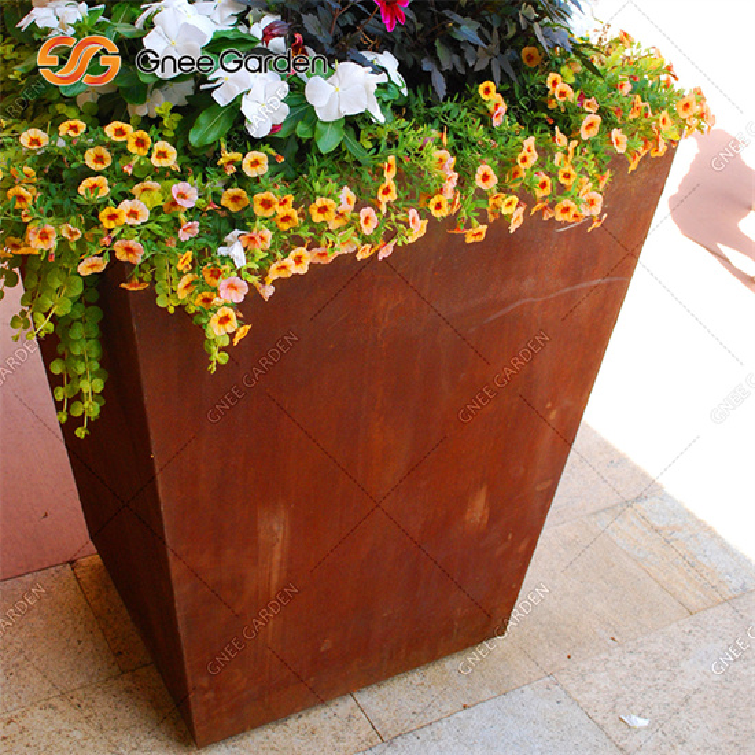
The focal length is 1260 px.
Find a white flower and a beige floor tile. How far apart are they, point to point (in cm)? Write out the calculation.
White flower: at (345, 92), depth ≈ 96.1 cm
Beige floor tile: at (445, 687), depth ≈ 141.5 cm
Difference in the image plane ≈ 57.5 cm
Depth difference = 141.5 - 96.1 = 45.4 cm
Total distance = √(difference in the image plane² + depth difference²) = √(57.5² + 45.4²) = 73.3 cm
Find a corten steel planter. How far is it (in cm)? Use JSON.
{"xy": [346, 456], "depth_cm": 116.6}
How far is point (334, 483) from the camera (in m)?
1.180
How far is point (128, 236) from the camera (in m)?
0.931
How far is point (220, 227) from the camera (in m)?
0.958
